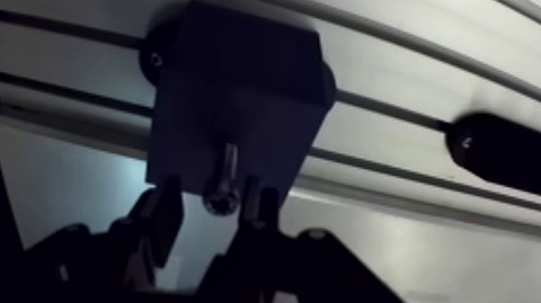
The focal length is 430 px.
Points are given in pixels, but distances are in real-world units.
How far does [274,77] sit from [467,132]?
5.97 inches

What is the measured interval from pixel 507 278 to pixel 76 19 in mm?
459

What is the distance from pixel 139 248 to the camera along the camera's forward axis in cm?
12.3

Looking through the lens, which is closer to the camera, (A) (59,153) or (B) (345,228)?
(A) (59,153)

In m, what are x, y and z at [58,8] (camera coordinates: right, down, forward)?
(-0.128, -0.085, 0.226)

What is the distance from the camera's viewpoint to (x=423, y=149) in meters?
0.292

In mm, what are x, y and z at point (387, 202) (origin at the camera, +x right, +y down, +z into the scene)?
(90, 39, 325)

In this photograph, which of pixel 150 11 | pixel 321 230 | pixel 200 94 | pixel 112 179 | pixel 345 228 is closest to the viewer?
pixel 321 230

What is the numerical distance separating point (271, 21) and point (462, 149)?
15.6 cm

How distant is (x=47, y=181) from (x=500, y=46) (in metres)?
0.342

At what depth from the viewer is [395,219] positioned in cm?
32.9

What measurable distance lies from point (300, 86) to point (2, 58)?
0.680 ft

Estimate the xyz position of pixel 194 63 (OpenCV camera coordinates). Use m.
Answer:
(-0.033, -0.038, 0.183)

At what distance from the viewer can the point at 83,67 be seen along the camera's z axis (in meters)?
0.256

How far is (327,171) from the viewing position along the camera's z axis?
1.024 ft

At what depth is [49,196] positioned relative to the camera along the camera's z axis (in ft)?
1.070

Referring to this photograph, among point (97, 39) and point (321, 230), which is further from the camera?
point (97, 39)

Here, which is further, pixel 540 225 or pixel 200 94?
pixel 540 225

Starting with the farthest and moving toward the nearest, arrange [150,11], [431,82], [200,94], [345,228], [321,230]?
[345,228]
[431,82]
[150,11]
[200,94]
[321,230]

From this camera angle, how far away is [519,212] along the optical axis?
0.340 meters

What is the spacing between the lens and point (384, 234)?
1.127 feet

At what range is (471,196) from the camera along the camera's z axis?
12.84 inches

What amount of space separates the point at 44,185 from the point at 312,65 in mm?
241
